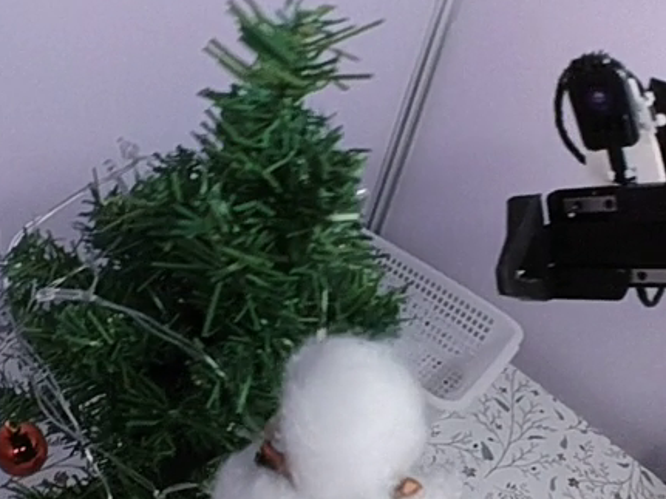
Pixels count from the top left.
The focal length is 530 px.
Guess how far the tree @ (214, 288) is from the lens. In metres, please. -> Approximately 0.189m.
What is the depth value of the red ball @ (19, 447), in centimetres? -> Approximately 33.0cm.
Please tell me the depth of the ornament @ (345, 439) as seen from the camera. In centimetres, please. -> Approximately 6.7cm.
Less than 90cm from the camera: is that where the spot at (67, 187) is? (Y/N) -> Y.
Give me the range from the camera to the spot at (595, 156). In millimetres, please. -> Approximately 291mm.
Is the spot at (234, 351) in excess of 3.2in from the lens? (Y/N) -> Y.
